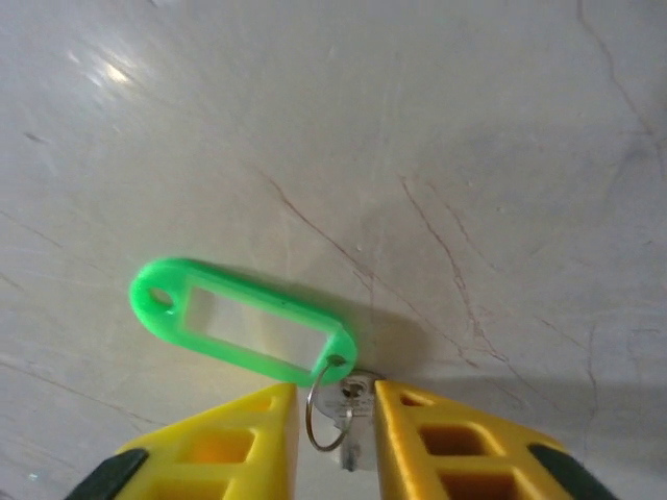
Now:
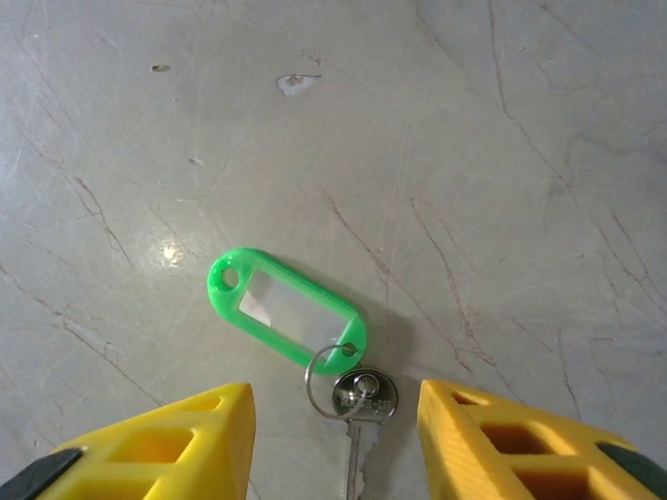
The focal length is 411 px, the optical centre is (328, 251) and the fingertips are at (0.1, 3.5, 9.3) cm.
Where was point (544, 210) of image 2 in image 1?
[611, 185]
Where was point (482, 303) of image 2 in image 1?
[498, 302]
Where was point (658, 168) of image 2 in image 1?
out of view
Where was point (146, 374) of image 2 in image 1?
[92, 387]
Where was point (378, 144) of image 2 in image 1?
[344, 91]
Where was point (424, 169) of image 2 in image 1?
[424, 130]
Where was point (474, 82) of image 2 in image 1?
out of view
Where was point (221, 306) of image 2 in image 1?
[161, 330]
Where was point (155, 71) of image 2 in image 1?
out of view
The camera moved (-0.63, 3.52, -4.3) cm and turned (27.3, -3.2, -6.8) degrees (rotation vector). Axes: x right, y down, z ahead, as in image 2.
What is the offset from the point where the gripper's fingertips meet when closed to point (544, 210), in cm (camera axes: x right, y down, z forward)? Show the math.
Match in image 1: (611, 185)
Lens distortion: small
Without the rotation = (611, 185) rotated by (-27.3, 3.2, 6.8) degrees = (659, 428)
Shift in y = 428 - 210 = 218 px
Pixels from centre = 428 - 251 = 177 px
Depth = (focal length * move down - pixels from centre * move ahead) / shift = (411 * 3.52 - 177 * (-4.3)) / 218 = (1446.72 - (-761.1)) / 218 = 2207.82 / 218 = 10.1 cm
Right of the camera = (x - centre x) * depth / focal length = (544 - 328) * 10.1 / 411 = 5.3 cm
Down from the camera = (y - centre y) * depth / focal length = (210 - 251) * 10.1 / 411 = -1.0 cm
Offset = (right, down, depth) - fingertips = (5.3, -1.0, 10.1) - (0.1, 3.5, 9.3) = (5.2, -4.5, 0.8) cm
If I closed now, would that point be between the fingertips? no
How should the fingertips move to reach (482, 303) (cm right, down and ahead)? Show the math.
Match in image 1: (498, 302)
Lens distortion: small
Without the rotation = (498, 302) rotated by (-27.3, 3.2, 6.8) degrees = (545, 566)
Shift in y = 566 - 303 = 263 px
Pixels from centre = 566 - 251 = 315 px
Depth = (focal length * move down - pixels from centre * move ahead) / shift = (411 * 3.52 - 315 * (-4.3)) / 263 = (1446.72 - (-1354.5)) / 263 = 2801.22 / 263 = 10.7 cm
Right of the camera = (x - centre x) * depth / focal length = (482 - 328) * 10.7 / 411 = 4.0 cm
Down from the camera = (y - centre y) * depth / focal length = (303 - 251) * 10.7 / 411 = 1.4 cm
Offset = (right, down, depth) - fingertips = (4.0, 1.4, 10.7) - (0.1, 3.5, 9.3) = (3.9, -2.1, 1.4) cm
If I closed now, would that point be between the fingertips? no
